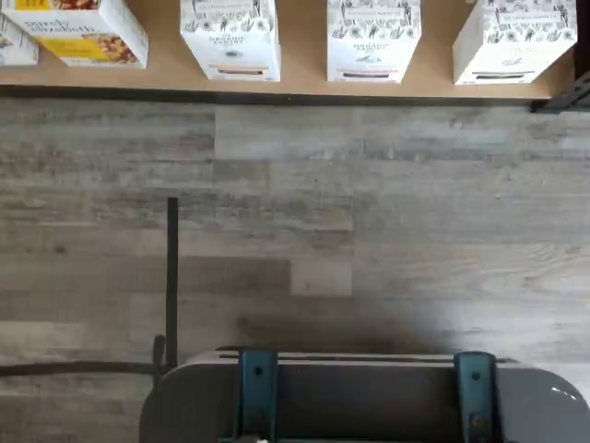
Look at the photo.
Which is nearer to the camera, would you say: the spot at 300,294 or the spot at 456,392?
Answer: the spot at 456,392
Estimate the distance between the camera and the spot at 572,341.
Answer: 92.8 centimetres
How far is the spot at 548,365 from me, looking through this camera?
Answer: 92.6 centimetres
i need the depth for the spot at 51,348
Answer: 96.2 centimetres
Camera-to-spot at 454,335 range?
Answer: 93.5 centimetres
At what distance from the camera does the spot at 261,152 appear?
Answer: 97.6 centimetres
